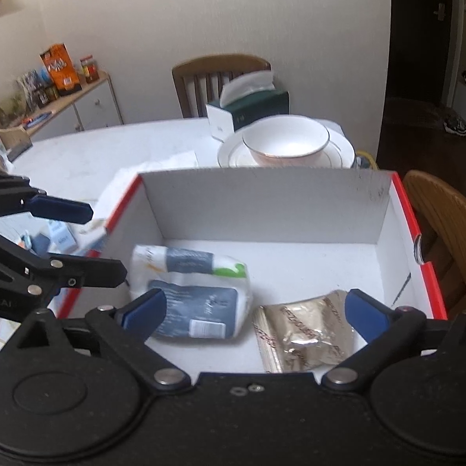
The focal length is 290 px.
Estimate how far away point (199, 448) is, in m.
0.037
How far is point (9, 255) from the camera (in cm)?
10.3
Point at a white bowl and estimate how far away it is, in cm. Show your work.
Position in the image: (279, 140)
Edges: (243, 140), (329, 140)
Size in pixels = 329 - 243 = 86 px
Actual size ≈ 11.4 cm
Distance from the camera = focal length × actual size / size in pixels = 290 × 11.4 / 86 = 38.4 cm
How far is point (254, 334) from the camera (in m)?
0.274
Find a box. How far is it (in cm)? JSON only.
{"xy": [246, 110], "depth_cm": 50.5}
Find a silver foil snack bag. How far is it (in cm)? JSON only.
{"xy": [310, 333], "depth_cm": 22.9}
